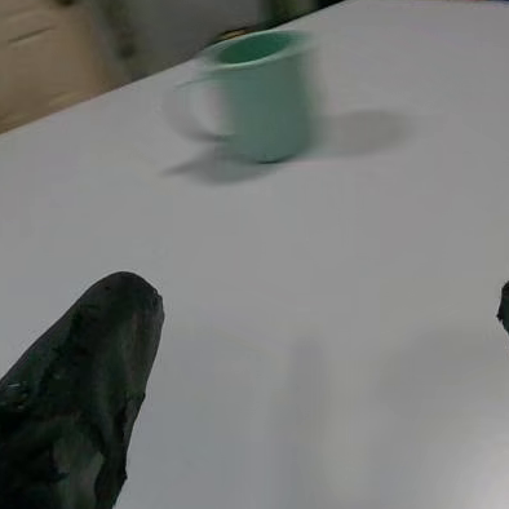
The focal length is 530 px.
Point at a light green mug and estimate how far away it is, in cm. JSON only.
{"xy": [259, 70], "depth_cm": 36.4}
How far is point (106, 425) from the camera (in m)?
0.075
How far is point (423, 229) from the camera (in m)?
0.292
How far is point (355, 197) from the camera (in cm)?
33.5
